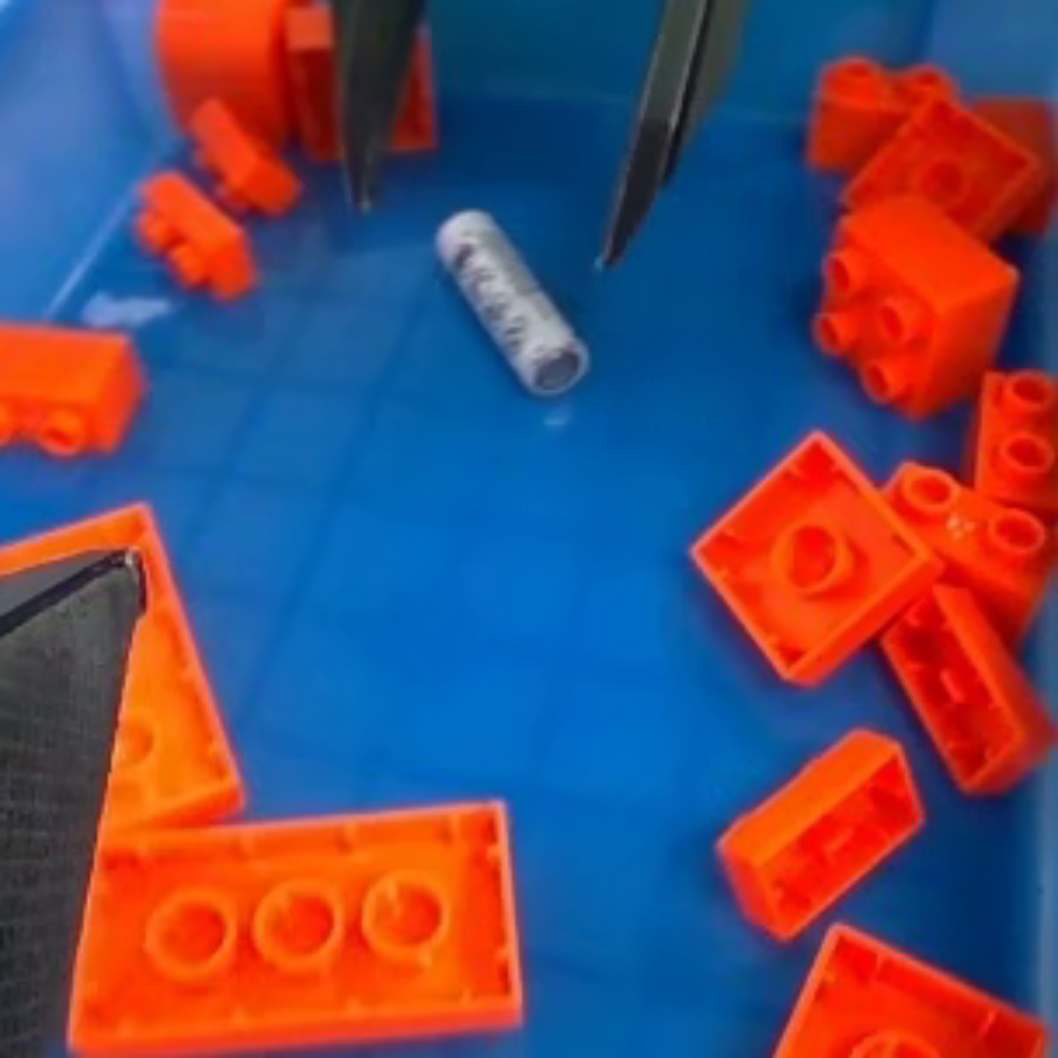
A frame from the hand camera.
(1) Getting the small silver-grey cylindrical battery to the smaller orange brick near (802,847) means moving it which way on screen, right or left?
[A] right
[B] left
Solution: A
(2) Moving the small silver-grey cylindrical battery toward the smaller orange brick near (802,847): up or down, as seen in the picture?
[A] up
[B] down
Solution: B
(3) I need to know whether the smaller orange brick near (802,847) is narrow enough for fingers that open to 4 cm. Is it?
[A] No
[B] Yes
Solution: B
